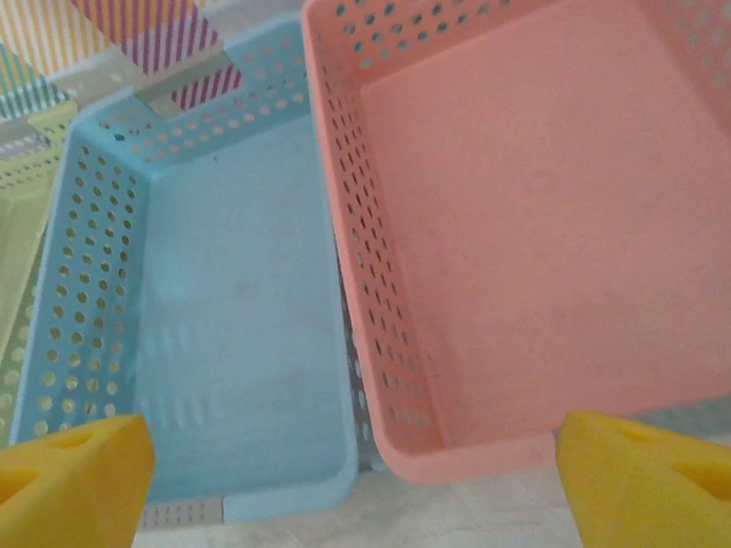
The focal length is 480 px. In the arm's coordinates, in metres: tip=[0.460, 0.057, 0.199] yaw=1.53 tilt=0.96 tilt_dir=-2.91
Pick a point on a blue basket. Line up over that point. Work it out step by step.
Blue basket: at (188, 310)
Where the gripper would land: (450, 461)
Gap right in the picture ~ -0.201 m
Gap up in the picture ~ 0.113 m
Picture right, in the arm's axes = (cos(yaw), sin(yaw)) = (cos(1.53), sin(1.53)) = (0.041, 0.999)
Picture up, in the arm's axes = (-sin(yaw), cos(yaw)) = (-0.999, 0.041)
Move = gap right * picture right + gap up * picture up = -0.201 * (0.041, 0.999) + 0.113 * (-0.999, 0.041) = (-0.121, -0.196) m
New position = tip + move = (0.460, 0.057) + (-0.121, -0.196) = (0.339, -0.139) m
Distance to move = sqrt((-0.121)**2 + (-0.196)**2) = 0.230 m
Lined up already (within 0.02 m)? 0.230 >= 0.02, so no
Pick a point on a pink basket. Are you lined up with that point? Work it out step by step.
Pink basket: at (530, 124)
Where the gripper would land: (450, 461)
Gap right in the picture ~ 0.058 m
Gap up in the picture ~ 0.200 m
Picture right, in the arm's axes = (cos(yaw), sin(yaw)) = (cos(1.53), sin(1.53)) = (0.041, 0.999)
Picture up, in the arm's axes = (-sin(yaw), cos(yaw)) = (-0.999, 0.041)
Move = gap right * picture right + gap up * picture up = 0.058 * (0.041, 0.999) + 0.200 * (-0.999, 0.041) = (-0.197, 0.066) m
New position = tip + move = (0.460, 0.057) + (-0.197, 0.066) = (0.263, 0.123) m
Distance to move = sqrt((-0.197)**2 + 0.066**2) = 0.208 m
Lined up (within 0.02 m)? 0.208 >= 0.02, so no
